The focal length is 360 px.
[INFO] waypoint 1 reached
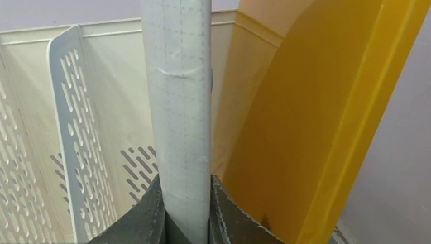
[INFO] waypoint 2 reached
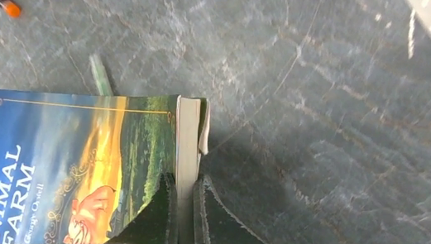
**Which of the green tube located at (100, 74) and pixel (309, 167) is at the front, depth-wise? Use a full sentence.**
Comparing the green tube located at (100, 74) with pixel (309, 167), the nearer to the camera is pixel (309, 167).

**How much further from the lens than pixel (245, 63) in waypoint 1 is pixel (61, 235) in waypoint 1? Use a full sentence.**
Along the optical axis, pixel (61, 235) in waypoint 1 lies beyond pixel (245, 63) in waypoint 1 by 15.1 cm.

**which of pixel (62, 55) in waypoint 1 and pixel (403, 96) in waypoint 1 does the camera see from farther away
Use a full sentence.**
Checking pixel (62, 55) in waypoint 1 against pixel (403, 96) in waypoint 1, the farther from the camera turns out to be pixel (403, 96) in waypoint 1.

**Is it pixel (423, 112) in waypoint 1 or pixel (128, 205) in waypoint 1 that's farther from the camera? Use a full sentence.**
Checking pixel (423, 112) in waypoint 1 against pixel (128, 205) in waypoint 1, the farther from the camera turns out to be pixel (128, 205) in waypoint 1.

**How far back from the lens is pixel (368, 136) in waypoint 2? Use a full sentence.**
Looking through the camera, pixel (368, 136) in waypoint 2 is about 19.9 cm away.

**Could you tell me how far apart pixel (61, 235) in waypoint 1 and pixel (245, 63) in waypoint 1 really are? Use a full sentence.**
As the crow flies, pixel (61, 235) in waypoint 1 to pixel (245, 63) in waypoint 1 is 31.9 cm.

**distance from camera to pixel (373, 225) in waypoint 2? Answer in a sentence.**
The camera's distance to pixel (373, 225) in waypoint 2 comes out to 19.3 cm.

